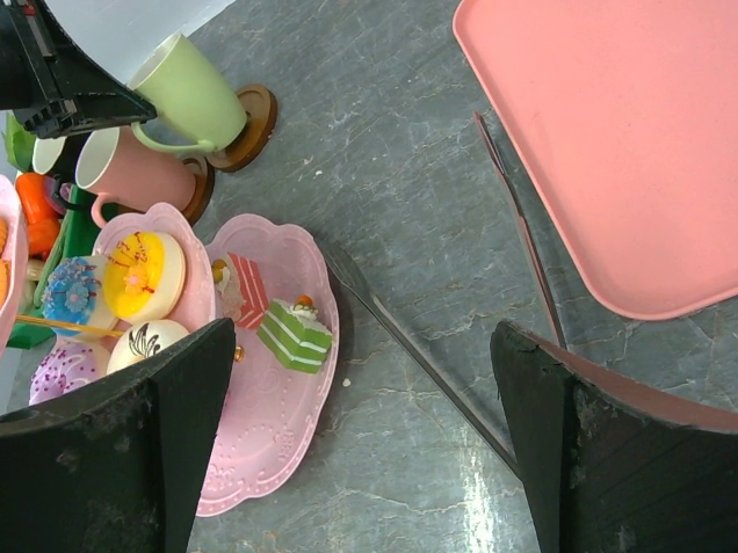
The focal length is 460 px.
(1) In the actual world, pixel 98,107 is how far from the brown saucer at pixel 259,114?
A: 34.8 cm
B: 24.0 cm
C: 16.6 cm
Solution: C
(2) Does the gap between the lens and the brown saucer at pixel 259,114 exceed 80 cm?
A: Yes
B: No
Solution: B
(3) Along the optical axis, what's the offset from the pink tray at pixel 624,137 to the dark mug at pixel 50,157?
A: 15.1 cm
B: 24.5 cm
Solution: B
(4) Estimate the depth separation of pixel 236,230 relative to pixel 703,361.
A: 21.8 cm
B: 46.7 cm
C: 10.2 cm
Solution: A
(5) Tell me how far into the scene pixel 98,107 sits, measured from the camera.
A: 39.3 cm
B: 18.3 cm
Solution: A
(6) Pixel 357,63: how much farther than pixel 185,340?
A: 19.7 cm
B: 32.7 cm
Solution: B
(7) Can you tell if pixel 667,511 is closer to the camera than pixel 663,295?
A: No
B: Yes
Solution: B
